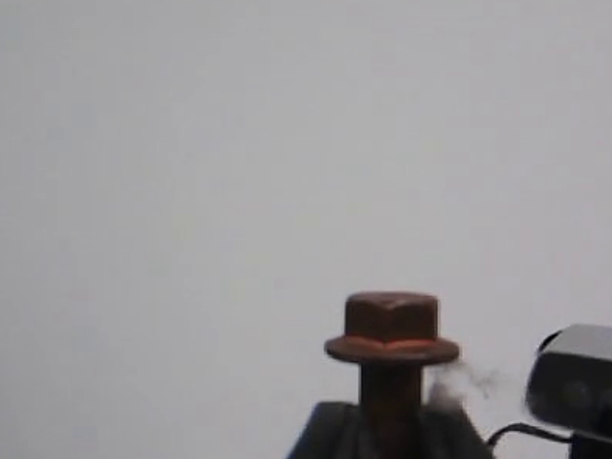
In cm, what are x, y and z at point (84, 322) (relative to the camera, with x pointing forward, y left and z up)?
(88.1, 24.4, -10.4)

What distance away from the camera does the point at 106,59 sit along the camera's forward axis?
33.29 inches

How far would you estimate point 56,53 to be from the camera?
34.31 inches

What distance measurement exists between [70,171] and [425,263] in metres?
0.413

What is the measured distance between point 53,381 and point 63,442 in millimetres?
71

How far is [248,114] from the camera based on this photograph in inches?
30.76

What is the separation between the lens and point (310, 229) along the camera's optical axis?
0.761 m

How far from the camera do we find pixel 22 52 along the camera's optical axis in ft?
2.919

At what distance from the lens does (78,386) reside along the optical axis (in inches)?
35.17

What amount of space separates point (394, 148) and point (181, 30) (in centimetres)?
26.0

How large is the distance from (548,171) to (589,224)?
0.058m

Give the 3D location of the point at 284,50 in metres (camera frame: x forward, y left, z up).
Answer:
(0.761, 0.021, 0.175)

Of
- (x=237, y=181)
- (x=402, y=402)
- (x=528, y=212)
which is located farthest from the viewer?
(x=237, y=181)

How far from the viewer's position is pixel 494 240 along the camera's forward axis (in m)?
0.687

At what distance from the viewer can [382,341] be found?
0.362 ft

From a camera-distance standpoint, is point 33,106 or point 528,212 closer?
point 528,212

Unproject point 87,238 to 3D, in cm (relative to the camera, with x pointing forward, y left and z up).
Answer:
(87.1, 23.8, -1.1)

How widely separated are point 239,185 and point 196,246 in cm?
8.1

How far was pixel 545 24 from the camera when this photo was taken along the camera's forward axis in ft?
2.175

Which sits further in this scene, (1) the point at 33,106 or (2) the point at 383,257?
(1) the point at 33,106

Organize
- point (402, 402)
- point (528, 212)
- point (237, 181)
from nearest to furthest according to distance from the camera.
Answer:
point (402, 402), point (528, 212), point (237, 181)

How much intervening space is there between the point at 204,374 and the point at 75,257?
7.89 inches
